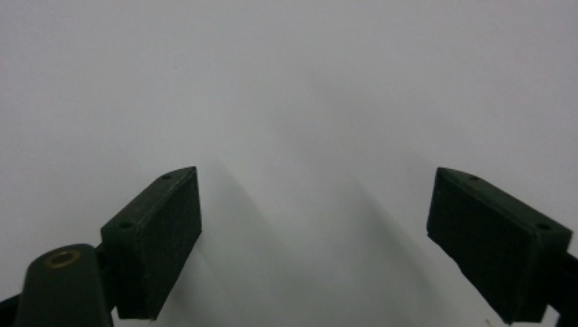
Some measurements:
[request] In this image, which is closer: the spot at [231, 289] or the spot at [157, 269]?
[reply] The spot at [157, 269]
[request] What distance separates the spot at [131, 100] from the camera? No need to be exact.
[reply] 5 in
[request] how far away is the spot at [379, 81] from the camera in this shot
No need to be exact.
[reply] 6 in
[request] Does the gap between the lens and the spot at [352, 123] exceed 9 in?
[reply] No
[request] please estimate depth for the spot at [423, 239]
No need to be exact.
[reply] 5 in
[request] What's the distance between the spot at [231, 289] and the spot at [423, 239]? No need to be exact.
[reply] 3 in
